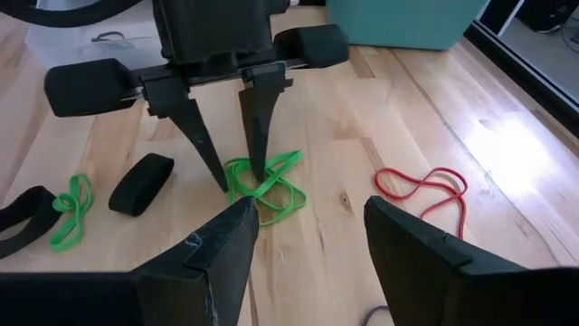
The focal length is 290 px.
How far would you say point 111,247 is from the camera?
0.201 metres

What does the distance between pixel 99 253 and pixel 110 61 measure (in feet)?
0.414

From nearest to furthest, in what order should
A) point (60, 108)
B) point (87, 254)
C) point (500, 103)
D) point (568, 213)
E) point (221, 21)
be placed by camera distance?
1. point (221, 21)
2. point (60, 108)
3. point (87, 254)
4. point (568, 213)
5. point (500, 103)

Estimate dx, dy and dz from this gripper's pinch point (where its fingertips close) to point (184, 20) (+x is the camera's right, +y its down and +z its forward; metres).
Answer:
(-0.057, -0.080, 0.021)

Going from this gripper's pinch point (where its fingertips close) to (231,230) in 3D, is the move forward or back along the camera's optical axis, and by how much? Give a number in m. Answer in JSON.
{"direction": "back", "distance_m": 0.034}

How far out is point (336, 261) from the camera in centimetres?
20.7

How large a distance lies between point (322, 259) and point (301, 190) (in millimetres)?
57

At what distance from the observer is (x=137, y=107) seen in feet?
0.961

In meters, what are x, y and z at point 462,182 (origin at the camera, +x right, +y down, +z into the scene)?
(0.155, 0.020, 0.261)

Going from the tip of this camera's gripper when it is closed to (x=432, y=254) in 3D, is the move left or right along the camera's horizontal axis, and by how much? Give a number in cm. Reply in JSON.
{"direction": "right", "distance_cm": 2.2}

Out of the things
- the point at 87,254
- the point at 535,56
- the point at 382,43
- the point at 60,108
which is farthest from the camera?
the point at 535,56

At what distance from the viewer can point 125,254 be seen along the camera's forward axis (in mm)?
198

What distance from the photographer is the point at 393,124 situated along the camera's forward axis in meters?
0.304

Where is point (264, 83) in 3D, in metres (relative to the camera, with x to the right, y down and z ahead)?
(-0.016, -0.050, 0.195)

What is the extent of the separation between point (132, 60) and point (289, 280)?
23.3cm

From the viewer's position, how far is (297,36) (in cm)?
19.7

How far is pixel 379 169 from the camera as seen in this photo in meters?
0.262

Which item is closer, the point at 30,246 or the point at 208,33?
the point at 208,33

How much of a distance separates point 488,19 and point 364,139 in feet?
5.369

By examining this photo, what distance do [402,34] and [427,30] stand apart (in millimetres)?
31

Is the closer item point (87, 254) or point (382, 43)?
point (87, 254)

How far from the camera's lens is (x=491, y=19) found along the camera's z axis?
1450 mm

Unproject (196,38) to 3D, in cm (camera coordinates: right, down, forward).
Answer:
(-4.2, -5.5, 13.4)

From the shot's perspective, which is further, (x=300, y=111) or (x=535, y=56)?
(x=535, y=56)

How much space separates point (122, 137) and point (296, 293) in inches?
8.00

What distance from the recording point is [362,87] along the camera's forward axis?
34.2 cm

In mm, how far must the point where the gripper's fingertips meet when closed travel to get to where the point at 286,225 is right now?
118
